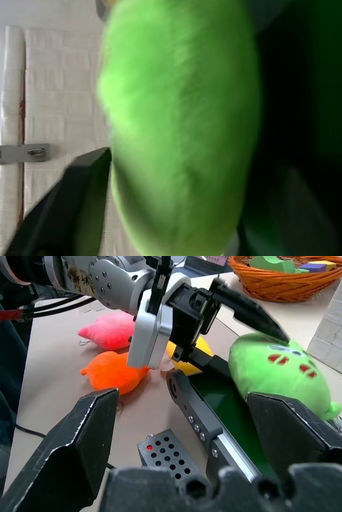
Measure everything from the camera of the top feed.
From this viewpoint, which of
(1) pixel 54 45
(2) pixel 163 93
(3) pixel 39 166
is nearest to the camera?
(2) pixel 163 93

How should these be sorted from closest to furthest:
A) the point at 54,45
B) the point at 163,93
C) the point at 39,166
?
the point at 163,93
the point at 39,166
the point at 54,45

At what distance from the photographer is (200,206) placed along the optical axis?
0.074 m

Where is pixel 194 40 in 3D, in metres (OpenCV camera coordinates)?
(0.005, -0.020, 0.069)

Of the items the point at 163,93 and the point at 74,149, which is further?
the point at 74,149

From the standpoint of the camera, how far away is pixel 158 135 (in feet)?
0.238

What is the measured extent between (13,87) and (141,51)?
0.265m

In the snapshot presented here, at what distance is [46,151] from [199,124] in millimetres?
226

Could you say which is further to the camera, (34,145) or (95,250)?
(34,145)

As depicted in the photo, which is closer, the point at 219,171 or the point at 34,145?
the point at 219,171

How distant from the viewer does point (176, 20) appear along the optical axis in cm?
6.9

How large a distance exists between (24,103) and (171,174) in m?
0.259

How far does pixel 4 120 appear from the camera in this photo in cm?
27.0

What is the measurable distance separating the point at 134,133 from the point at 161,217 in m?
0.023

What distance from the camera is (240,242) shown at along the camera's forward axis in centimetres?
8.7

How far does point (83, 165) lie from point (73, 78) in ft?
0.826

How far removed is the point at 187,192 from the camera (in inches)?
2.82

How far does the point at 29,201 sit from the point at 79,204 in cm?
20.2

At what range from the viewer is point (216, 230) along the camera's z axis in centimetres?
8.0

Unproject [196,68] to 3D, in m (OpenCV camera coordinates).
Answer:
(0.006, -0.013, 0.068)

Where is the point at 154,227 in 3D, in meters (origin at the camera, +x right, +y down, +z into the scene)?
(-0.004, 0.027, 0.080)

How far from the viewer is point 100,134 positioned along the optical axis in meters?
0.285

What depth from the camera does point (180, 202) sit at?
7.3 centimetres
